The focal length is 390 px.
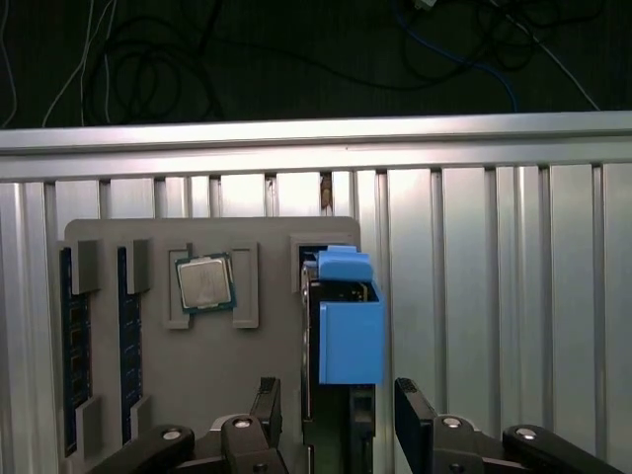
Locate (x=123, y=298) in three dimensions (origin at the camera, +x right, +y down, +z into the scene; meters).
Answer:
(-0.125, 0.037, 0.252)

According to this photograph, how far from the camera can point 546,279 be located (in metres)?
0.287

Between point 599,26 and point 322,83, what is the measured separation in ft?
2.712

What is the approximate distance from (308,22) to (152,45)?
17.92 inches

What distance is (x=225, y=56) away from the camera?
1.115 m

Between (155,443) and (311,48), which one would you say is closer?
(155,443)

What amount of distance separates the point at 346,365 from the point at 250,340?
16.5 centimetres

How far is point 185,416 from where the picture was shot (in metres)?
0.276

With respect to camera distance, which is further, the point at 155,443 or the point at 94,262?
the point at 94,262

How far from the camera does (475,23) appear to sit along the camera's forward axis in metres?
1.124

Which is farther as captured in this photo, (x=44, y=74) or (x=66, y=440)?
(x=44, y=74)

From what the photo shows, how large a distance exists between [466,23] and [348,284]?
1.266m

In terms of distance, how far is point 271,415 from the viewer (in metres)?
0.116

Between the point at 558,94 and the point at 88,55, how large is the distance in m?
1.375

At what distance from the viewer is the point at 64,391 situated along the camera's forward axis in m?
0.248

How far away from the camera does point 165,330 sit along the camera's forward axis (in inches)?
10.80

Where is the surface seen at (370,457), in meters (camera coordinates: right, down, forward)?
(0.018, 0.072, 0.130)

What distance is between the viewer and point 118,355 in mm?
247

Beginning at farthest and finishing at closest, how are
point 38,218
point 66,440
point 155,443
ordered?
point 38,218, point 66,440, point 155,443

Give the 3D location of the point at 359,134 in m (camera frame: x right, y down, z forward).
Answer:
(0.032, -0.077, 0.281)

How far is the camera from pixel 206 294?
0.860ft

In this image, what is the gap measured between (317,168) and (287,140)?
0.029 meters

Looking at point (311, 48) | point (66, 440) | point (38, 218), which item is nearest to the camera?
point (66, 440)
